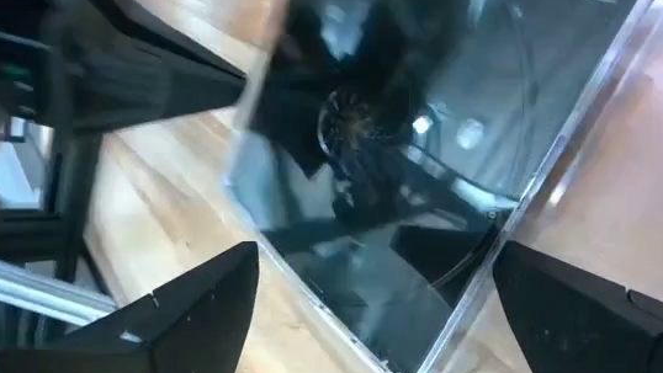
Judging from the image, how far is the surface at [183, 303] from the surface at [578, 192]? 10.4 centimeters
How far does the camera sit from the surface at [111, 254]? 36.2 centimeters
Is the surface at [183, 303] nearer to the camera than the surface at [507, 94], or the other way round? The surface at [183, 303]
